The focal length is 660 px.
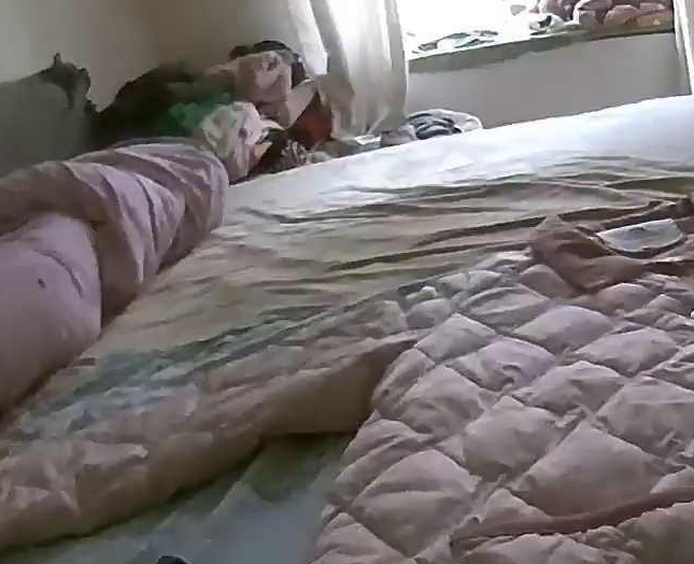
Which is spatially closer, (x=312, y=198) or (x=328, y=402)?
(x=328, y=402)

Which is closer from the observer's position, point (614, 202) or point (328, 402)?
point (328, 402)

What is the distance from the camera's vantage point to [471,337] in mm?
533

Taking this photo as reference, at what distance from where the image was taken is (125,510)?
1.591 feet

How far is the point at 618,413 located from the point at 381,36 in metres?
2.54

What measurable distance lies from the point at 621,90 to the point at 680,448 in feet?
9.00

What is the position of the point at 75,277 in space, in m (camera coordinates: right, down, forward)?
(-0.409, -0.019, 0.939)

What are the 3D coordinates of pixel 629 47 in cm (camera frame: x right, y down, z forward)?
(119.4, -108.3, 262.1)

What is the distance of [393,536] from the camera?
317mm

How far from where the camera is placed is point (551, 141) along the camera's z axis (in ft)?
4.59

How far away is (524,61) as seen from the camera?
2.76m

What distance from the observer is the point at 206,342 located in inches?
31.23

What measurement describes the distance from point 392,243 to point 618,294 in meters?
0.46

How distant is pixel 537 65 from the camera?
2.75 meters

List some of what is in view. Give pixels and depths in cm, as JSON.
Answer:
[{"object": "pink quilted coat", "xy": [685, 474], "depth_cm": 29.6}]

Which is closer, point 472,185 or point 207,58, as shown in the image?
point 472,185

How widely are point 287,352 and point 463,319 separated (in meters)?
0.16

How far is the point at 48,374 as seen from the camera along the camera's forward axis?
0.88m
